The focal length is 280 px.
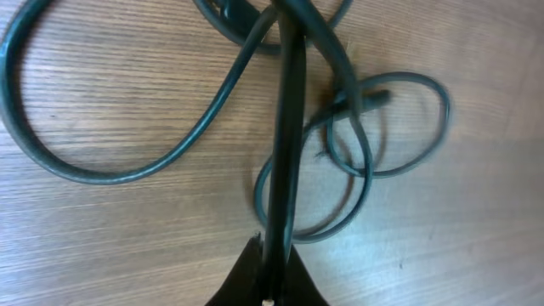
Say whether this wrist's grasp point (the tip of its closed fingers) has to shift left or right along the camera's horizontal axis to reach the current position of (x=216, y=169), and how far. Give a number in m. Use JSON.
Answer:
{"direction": "left", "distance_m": 0.034}

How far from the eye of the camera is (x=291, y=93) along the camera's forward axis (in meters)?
0.075

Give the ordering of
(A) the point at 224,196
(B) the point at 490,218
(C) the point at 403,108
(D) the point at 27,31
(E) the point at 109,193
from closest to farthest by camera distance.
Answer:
1. (D) the point at 27,31
2. (E) the point at 109,193
3. (A) the point at 224,196
4. (C) the point at 403,108
5. (B) the point at 490,218

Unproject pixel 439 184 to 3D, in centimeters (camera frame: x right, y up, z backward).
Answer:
(16.0, -3.0, -26.1)

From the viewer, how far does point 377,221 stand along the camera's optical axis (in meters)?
0.240

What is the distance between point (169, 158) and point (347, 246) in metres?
0.164

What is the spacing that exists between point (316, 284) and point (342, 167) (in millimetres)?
104

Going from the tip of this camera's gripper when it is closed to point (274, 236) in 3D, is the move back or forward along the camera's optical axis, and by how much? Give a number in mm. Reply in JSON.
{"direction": "back", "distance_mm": 26}

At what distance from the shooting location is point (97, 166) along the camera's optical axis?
0.471 ft

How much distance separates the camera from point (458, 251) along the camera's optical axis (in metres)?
0.306

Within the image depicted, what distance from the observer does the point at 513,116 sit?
27.9 centimetres

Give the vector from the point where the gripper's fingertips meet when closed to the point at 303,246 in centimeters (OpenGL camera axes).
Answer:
(2.5, -3.8, -11.9)

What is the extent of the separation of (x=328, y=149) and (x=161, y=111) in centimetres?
11.4

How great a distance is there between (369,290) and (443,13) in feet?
0.809

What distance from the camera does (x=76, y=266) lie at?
0.501ft

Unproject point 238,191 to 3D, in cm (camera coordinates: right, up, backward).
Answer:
(-2.2, -2.5, -18.0)

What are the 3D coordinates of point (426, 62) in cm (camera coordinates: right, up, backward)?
(12.0, 7.1, -21.3)

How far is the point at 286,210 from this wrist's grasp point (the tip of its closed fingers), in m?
0.033

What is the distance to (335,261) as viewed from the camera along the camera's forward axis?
0.765 ft

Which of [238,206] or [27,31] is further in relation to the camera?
[238,206]

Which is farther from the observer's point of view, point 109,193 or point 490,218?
point 490,218

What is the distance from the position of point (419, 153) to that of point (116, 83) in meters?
0.232

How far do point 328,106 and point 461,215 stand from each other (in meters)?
0.214

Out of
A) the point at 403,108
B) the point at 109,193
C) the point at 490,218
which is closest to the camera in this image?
the point at 109,193

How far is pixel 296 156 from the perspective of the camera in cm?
7.3

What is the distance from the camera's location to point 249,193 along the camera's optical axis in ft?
0.601

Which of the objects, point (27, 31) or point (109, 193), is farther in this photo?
point (109, 193)
